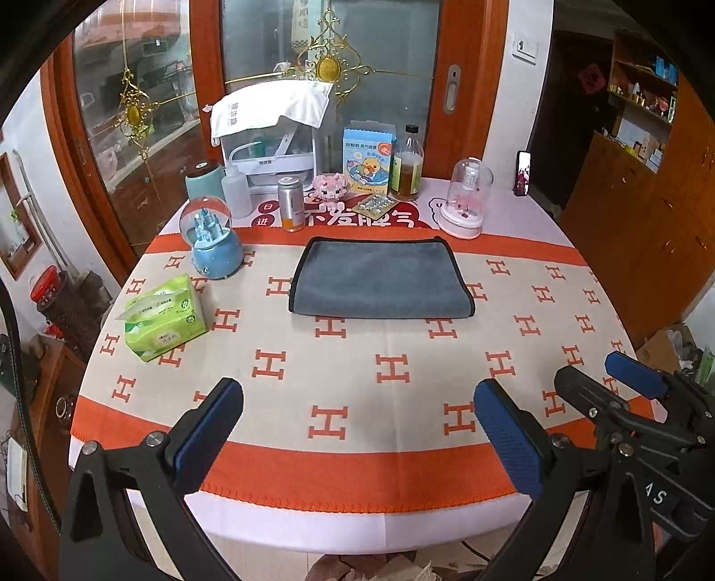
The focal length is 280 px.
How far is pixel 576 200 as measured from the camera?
1.593 m

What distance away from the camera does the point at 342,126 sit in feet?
2.272

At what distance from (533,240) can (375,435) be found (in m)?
0.615

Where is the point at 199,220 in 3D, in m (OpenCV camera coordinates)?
(-0.266, -0.140, 0.399)

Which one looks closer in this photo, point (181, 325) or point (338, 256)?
point (181, 325)

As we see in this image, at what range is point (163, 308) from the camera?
0.346 m

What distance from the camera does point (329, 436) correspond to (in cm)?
31.0

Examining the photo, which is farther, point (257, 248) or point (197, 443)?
point (257, 248)

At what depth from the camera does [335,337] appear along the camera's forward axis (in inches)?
15.85

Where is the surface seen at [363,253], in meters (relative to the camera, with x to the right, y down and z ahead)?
(0.014, -0.092, 0.506)

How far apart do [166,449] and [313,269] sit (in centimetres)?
42.5

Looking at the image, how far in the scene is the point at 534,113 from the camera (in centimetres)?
57.1

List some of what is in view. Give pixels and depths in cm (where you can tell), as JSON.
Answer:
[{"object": "glass dome", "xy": [467, 201]}, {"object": "wooden cabinet", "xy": [648, 215]}, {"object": "tablecloth", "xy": [393, 371], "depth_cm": 36.9}, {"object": "green tissue pack", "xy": [162, 313], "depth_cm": 34.1}, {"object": "blue snow globe", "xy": [214, 242], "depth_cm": 42.5}, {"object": "can", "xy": [290, 204], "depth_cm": 51.6}]

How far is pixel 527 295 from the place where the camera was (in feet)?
1.546

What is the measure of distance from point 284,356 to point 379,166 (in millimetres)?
504

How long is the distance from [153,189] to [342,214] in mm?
1035

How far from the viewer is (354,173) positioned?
0.650 metres

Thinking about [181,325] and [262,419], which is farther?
[181,325]
